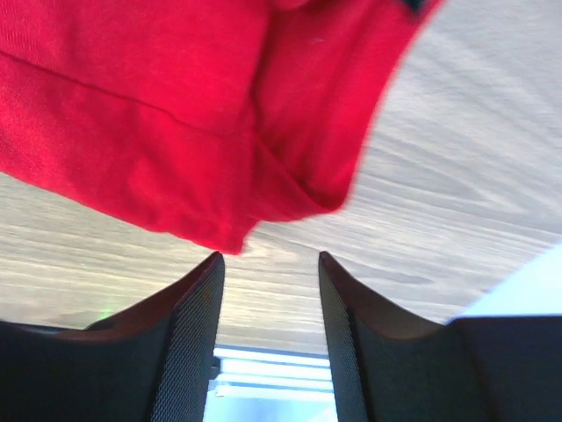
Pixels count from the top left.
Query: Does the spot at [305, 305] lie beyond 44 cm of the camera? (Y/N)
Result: N
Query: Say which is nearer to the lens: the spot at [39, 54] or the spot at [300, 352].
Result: spot at [39, 54]
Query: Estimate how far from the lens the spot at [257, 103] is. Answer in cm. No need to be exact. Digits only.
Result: 13
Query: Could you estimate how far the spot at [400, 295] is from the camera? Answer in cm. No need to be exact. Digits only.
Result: 26
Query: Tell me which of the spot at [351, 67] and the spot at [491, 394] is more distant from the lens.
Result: spot at [351, 67]
